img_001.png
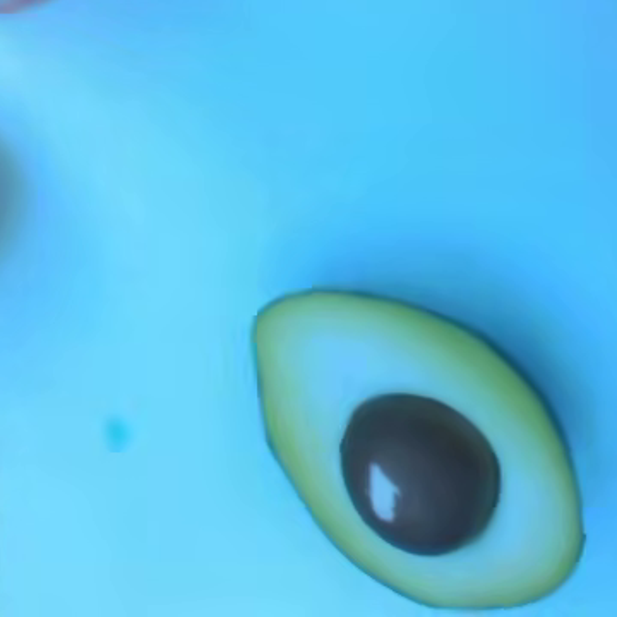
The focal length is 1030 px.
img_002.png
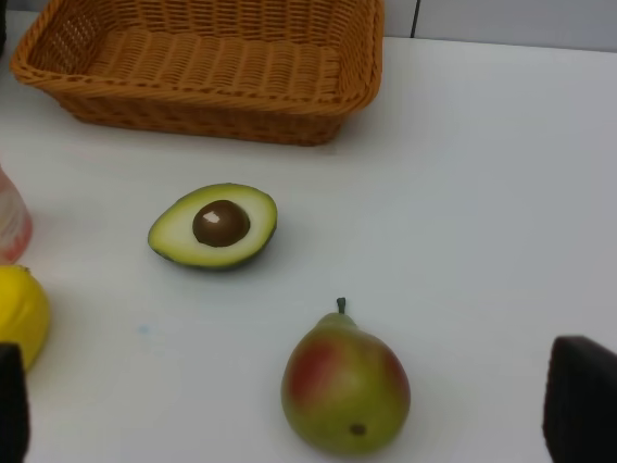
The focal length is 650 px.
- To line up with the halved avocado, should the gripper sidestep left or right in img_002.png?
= left
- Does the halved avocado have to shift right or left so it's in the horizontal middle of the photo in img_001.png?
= left
